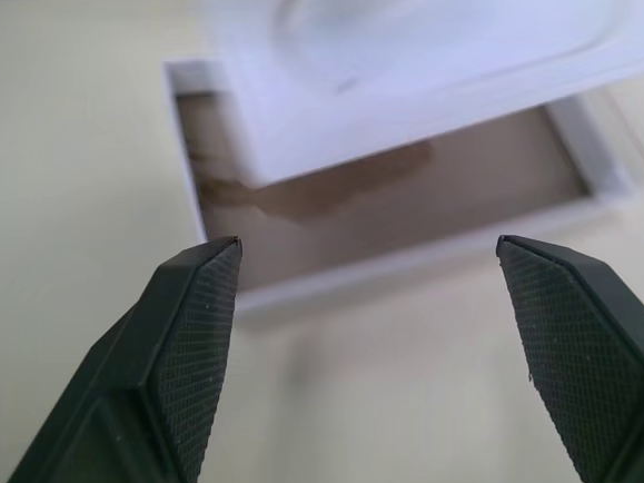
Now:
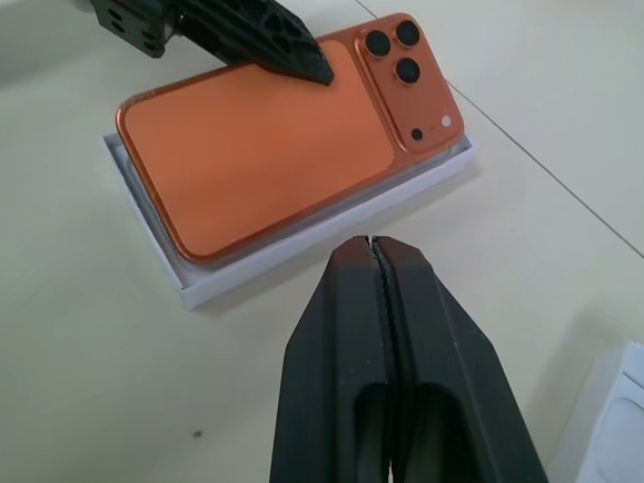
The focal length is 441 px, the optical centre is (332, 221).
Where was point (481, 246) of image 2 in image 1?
hidden
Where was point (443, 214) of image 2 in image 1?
hidden
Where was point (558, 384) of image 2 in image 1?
out of view
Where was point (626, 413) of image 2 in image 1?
out of view
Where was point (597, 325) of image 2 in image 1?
out of view
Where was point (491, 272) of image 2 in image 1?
hidden
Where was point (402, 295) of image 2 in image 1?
on the gripper
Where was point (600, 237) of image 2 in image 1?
out of view
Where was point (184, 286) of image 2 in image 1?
moved
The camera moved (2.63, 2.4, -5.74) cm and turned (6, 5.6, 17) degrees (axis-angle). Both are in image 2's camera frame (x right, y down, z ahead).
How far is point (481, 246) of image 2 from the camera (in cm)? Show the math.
Match in image 1: hidden, so can't triangulate
Depth ~ 24.0 cm
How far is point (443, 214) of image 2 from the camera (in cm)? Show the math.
Match in image 1: hidden, so can't triangulate
Depth ~ 24.3 cm
